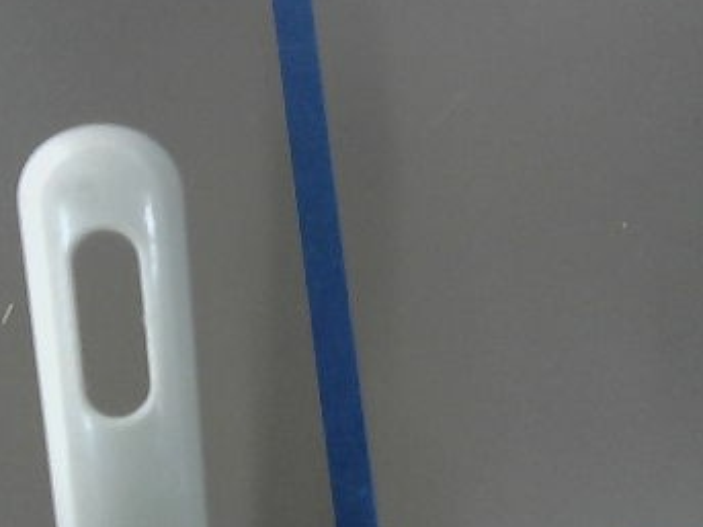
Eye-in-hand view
- what is distance of the point at x=437, y=87 to the camera
Tell me briefly.
- Estimated at 24.2 centimeters.
- Need depth of the point at x=605, y=521 from the camera. Tell me briefly.
- 22.8 centimeters or so.
- In the actual world, the point at x=310, y=48 is how far from the point at x=609, y=497? Tell me briefly.
- Roughly 13.0 centimeters.
